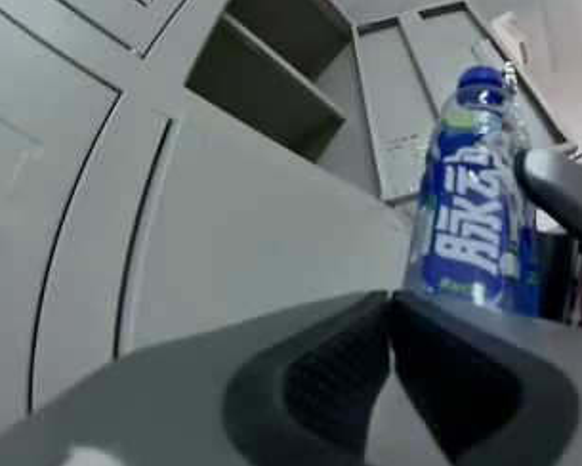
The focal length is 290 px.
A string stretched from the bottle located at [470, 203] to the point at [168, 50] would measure 0.208 metres.
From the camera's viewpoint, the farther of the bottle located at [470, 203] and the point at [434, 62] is the point at [434, 62].
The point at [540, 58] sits 2.813 metres from the camera.
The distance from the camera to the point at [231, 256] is 0.164 metres.
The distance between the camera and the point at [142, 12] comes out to 0.159 metres.
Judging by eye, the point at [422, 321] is 0.093 metres from the camera.
